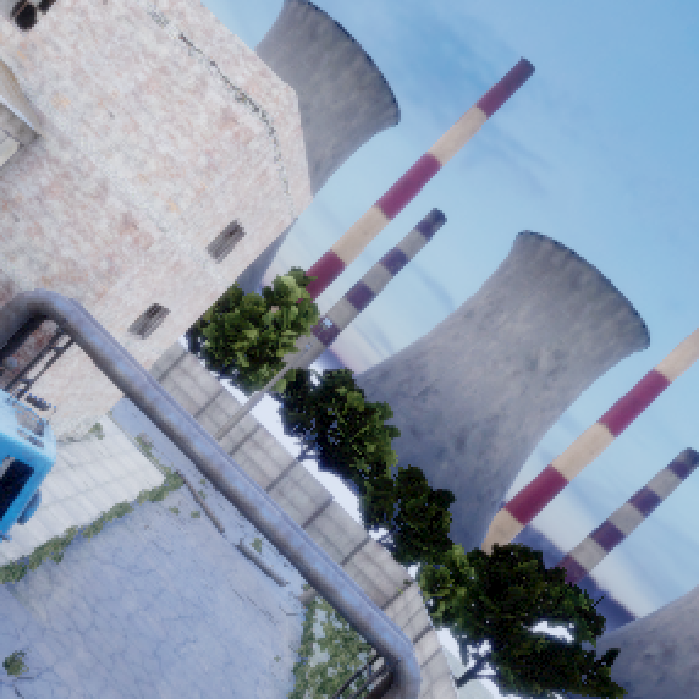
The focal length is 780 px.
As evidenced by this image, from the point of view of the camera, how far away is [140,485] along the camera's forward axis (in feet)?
98.2

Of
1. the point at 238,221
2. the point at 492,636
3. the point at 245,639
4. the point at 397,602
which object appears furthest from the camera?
the point at 397,602

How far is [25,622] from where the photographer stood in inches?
613

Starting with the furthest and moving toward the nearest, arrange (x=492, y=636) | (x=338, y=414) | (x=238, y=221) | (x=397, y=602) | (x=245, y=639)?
(x=338, y=414)
(x=397, y=602)
(x=492, y=636)
(x=245, y=639)
(x=238, y=221)

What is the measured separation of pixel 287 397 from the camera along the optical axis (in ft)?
178

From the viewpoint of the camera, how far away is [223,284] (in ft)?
93.4

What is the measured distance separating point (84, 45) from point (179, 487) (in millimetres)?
20254

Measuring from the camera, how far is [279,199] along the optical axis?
83.9 feet

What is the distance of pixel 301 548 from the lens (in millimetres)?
16389

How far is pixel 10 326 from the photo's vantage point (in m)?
16.6

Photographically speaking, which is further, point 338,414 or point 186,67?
point 338,414

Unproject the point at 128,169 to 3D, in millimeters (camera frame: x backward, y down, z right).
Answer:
(-18950, -4393, -5535)

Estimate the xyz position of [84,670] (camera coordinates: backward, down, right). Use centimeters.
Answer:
(-1595, 698, -579)

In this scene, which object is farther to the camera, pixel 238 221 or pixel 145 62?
pixel 238 221

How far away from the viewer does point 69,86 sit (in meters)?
19.0

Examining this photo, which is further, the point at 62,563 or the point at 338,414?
the point at 338,414

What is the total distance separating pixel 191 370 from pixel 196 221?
24294 millimetres

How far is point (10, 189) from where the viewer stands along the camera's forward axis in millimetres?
18879

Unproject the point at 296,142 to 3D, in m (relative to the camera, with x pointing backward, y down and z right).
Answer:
(-22.30, -5.74, -1.63)

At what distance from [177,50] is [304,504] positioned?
1151 inches

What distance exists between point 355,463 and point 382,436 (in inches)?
177

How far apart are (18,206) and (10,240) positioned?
875 mm

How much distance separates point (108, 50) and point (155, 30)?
1241 mm
